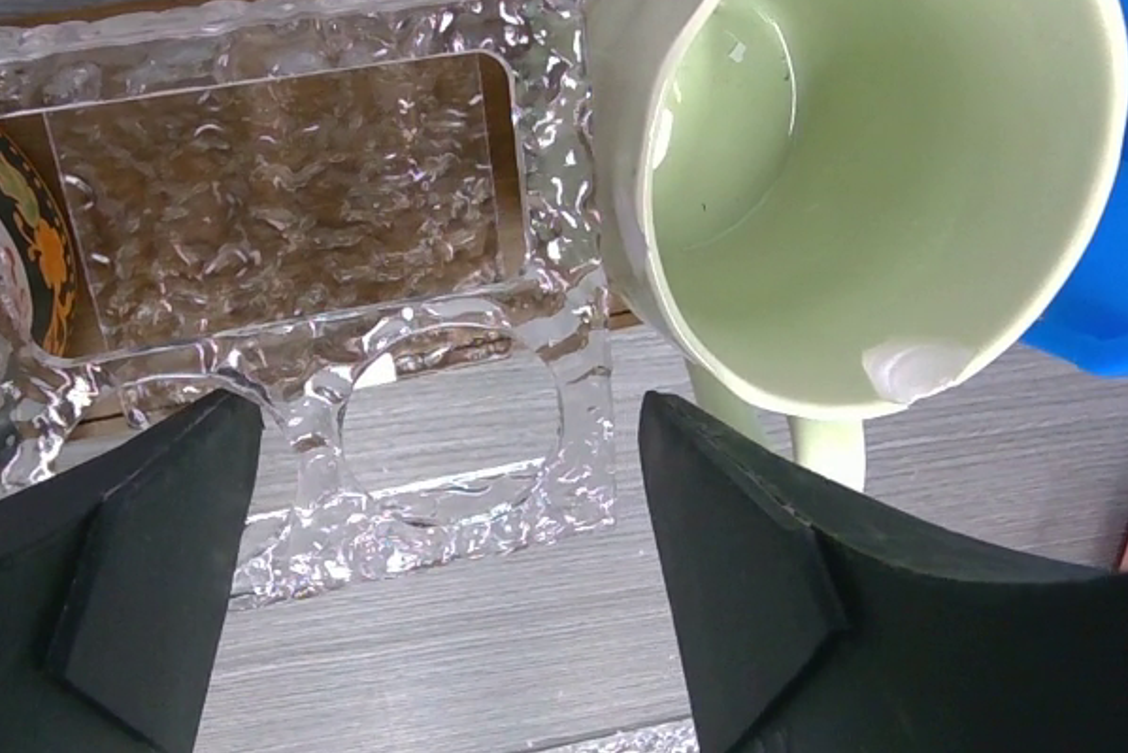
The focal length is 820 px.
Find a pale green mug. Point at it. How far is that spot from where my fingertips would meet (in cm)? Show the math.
Where the fingertips would meet: at (442, 406), depth ≈ 14.9 cm
Pale green mug: at (857, 40), depth ≈ 17.8 cm
Ahead = object depth - fingertip depth = 17.8 - 14.9 = 2.9 cm
Right of the fingertips ≈ 9.1 cm
Down from the fingertips ≈ -7.7 cm
Total distance = √(ahead² + right² + down²) = √(2.9² + 9.1² + (-7.7)²) = 12.3 cm
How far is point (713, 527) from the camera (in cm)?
10.7
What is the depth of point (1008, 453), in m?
0.302
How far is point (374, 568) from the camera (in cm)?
14.3
